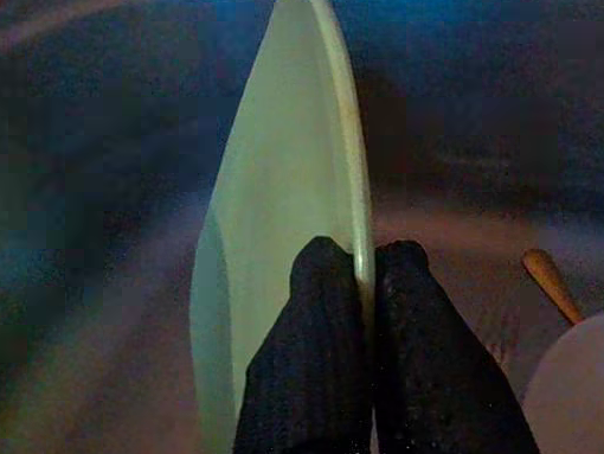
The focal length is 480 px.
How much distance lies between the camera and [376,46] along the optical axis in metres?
0.267

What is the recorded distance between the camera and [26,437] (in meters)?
0.260

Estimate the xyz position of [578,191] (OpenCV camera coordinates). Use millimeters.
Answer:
(174, -22, 286)

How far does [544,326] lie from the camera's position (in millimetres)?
285

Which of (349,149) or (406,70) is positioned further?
(406,70)

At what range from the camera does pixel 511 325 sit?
0.942 ft

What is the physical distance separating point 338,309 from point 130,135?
26.2 centimetres

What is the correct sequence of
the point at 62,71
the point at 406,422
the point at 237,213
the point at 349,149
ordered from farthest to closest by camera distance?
the point at 62,71
the point at 237,213
the point at 349,149
the point at 406,422

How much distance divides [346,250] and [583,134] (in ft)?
0.793

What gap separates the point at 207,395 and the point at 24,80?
18.7 centimetres

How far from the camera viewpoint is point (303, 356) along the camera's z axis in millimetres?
65

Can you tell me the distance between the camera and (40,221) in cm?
27.1

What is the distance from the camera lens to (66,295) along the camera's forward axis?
0.287 metres

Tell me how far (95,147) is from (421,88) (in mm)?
196

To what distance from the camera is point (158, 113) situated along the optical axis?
30.0cm

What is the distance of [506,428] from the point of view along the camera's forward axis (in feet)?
0.187

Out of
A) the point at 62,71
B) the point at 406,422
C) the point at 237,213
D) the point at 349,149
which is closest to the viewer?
the point at 406,422

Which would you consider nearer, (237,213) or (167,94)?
(237,213)

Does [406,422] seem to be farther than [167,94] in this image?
No

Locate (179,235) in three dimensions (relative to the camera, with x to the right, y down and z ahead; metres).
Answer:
(-0.085, 0.006, 0.334)

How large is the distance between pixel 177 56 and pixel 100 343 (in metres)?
0.177

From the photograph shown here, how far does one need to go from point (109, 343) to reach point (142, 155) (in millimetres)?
117

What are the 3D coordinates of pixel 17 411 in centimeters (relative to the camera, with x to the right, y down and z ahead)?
(-15.2, 9.9, 26.2)
